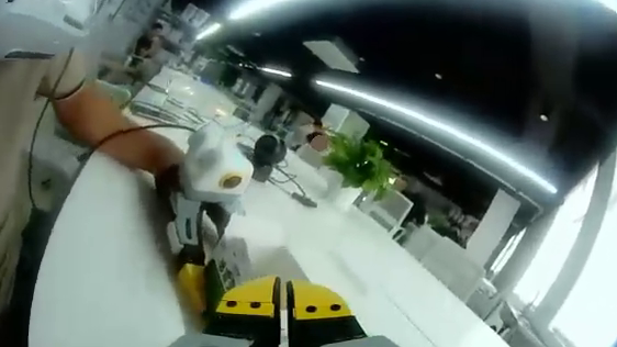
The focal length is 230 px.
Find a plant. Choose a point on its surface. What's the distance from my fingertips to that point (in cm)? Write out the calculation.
Where the fingertips would meet: pixel (312, 261), depth: about 12.8 cm
Plant: pixel (358, 159), depth: about 88.6 cm
Ahead = object depth - fingertip depth = 88.6 - 12.8 = 75.8 cm
Right of the fingertips: about 24.6 cm
Down from the fingertips: about -8.3 cm
Straight-line distance = sqrt(ahead^2 + right^2 + down^2) = sqrt(75.8^2 + 24.6^2 + (-8.3)^2) = 80.1 cm
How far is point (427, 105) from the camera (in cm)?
327.4
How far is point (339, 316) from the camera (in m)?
0.074
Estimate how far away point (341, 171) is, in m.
0.915
